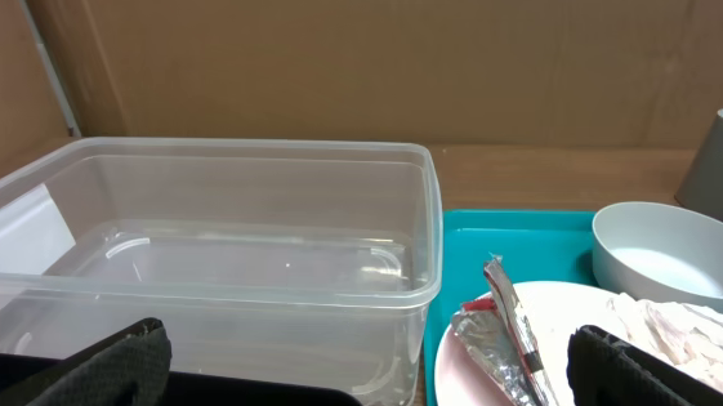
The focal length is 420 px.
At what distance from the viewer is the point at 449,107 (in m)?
0.58

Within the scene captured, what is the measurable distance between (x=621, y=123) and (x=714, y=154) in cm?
16.5

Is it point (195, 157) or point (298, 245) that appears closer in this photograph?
point (195, 157)

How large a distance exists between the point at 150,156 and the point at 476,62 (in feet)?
1.33

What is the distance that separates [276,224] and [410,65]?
0.30 meters

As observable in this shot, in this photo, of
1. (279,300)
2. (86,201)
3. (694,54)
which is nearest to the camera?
(279,300)

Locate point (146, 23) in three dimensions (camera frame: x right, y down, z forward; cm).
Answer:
(-30.3, -25.2, 58.7)

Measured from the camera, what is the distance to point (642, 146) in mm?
576

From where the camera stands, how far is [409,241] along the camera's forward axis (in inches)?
14.67

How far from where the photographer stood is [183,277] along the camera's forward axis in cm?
36.1

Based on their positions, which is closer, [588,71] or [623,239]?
[623,239]

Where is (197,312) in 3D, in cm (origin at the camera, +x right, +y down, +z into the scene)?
(-8.6, 5.8, 22.3)

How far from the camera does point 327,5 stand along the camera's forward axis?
53.2cm

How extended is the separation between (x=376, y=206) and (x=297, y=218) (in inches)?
2.98

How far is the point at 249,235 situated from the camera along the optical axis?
1.319 ft

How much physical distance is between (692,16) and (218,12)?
1.961 ft

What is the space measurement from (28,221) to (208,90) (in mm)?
350

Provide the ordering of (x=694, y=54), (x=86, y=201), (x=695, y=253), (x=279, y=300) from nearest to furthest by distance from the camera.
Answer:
(x=279, y=300)
(x=695, y=253)
(x=86, y=201)
(x=694, y=54)

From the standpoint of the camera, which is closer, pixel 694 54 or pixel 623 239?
pixel 623 239

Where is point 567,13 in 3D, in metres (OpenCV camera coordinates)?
(0.253, -0.232, 0.499)

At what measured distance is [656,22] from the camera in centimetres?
49.4

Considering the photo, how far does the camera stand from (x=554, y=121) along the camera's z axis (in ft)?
1.88

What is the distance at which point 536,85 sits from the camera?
54.9cm
